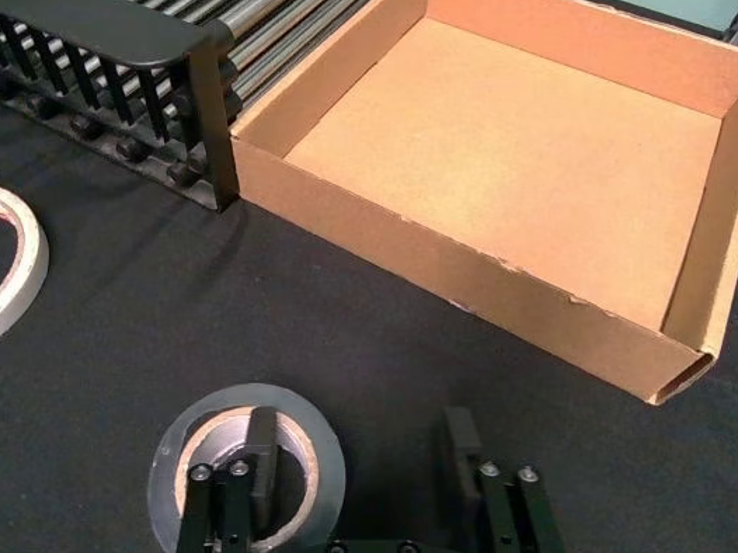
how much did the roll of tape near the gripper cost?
i can't tell the price of the tape from a photo.

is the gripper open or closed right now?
the gripper is open, with a wide gap between its fingers.

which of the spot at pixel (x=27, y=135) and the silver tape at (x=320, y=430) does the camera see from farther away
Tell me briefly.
Probably the spot at pixel (x=27, y=135).

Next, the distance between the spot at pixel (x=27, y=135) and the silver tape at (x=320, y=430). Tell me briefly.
Roughly 0.227 metres.

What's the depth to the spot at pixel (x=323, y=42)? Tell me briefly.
Close to 0.273 metres.

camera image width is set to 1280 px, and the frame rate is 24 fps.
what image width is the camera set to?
the camera image width is set to 1280 px.

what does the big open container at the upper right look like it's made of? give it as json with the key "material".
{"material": "cardboard"}

